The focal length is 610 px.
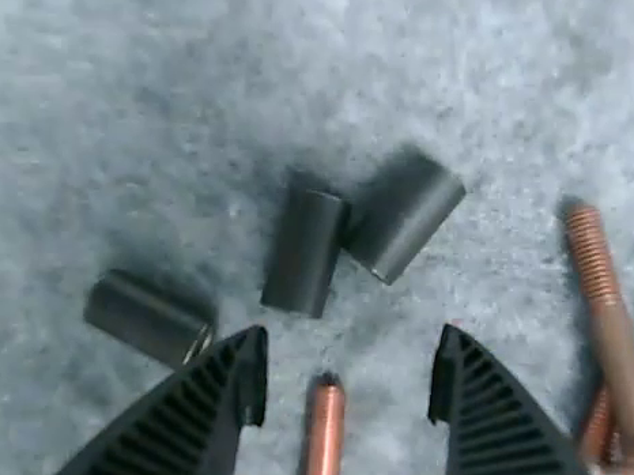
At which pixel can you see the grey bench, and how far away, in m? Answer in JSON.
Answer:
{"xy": [29, 55], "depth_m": 0.194}

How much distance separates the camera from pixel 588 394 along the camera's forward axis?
16.6 cm

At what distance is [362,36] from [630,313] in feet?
0.358

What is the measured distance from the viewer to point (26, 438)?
181 millimetres

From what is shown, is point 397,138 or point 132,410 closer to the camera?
point 132,410

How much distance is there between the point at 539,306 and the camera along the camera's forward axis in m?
0.169

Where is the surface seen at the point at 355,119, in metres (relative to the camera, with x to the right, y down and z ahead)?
(0.011, -0.035, 0.181)

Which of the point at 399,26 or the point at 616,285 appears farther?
the point at 399,26

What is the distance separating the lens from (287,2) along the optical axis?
0.188 metres

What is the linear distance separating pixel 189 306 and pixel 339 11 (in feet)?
0.324

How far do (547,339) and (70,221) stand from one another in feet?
0.468

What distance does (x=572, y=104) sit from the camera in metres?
0.175

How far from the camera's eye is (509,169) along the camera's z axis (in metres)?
0.175

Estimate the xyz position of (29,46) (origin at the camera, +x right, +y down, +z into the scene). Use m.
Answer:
(-0.091, -0.060, 0.194)

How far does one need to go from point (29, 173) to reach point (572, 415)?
172mm

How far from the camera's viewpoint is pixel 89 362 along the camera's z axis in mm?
182

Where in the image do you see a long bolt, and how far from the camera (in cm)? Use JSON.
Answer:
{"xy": [610, 342], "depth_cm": 15.7}

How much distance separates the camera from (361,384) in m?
0.172
